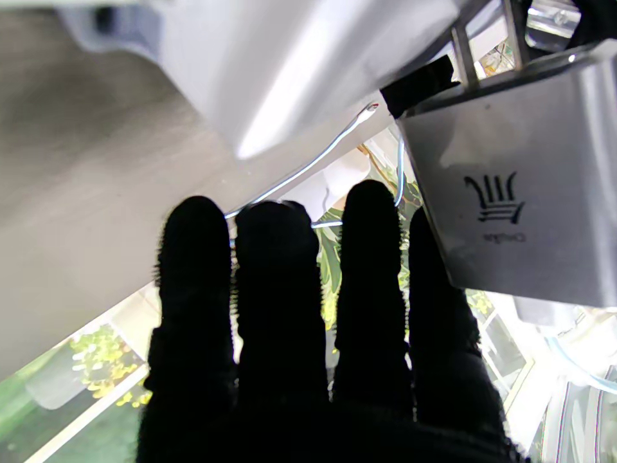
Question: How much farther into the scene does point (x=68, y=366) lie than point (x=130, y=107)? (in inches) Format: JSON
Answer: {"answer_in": 12.9}

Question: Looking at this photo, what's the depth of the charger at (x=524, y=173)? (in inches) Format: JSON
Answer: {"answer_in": 2.8}

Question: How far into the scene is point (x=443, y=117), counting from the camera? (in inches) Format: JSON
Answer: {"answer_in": 3.0}

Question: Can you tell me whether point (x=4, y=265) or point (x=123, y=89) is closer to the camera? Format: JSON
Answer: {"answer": "point (x=123, y=89)"}

